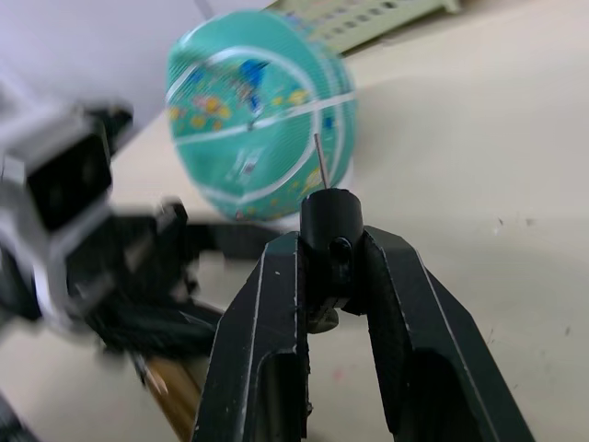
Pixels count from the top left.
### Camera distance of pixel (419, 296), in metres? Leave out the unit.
0.067

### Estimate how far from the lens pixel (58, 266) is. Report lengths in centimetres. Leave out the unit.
16.0

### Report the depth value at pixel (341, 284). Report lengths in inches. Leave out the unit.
3.4

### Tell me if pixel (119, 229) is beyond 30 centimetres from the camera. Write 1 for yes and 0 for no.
0

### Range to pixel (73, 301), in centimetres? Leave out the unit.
16.2

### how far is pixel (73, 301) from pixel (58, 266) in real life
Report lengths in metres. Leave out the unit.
0.017

